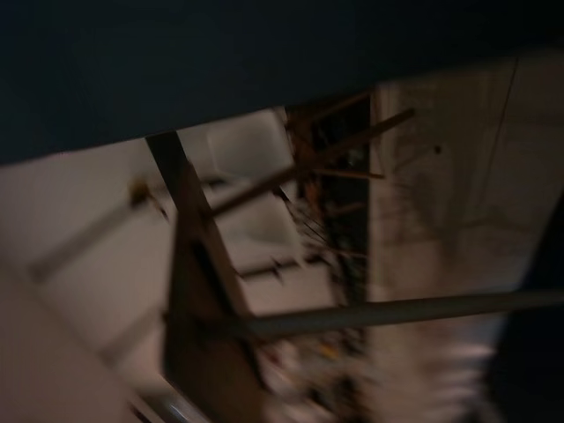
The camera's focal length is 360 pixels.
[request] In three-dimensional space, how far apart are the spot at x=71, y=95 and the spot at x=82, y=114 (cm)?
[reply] A string stretched from the spot at x=71, y=95 to the spot at x=82, y=114 would measure 0.7 cm.
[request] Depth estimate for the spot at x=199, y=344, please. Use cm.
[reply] The distance between the lens and the spot at x=199, y=344 is 10.5 cm.
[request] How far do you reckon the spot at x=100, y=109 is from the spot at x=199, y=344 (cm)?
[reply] Between the spot at x=100, y=109 and the spot at x=199, y=344, the distance is 8.8 cm.
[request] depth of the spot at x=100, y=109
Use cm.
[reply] The camera is separated from the spot at x=100, y=109 by 12.7 cm.
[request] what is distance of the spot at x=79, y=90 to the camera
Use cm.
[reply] The spot at x=79, y=90 appears at a camera distance of 12.4 cm.
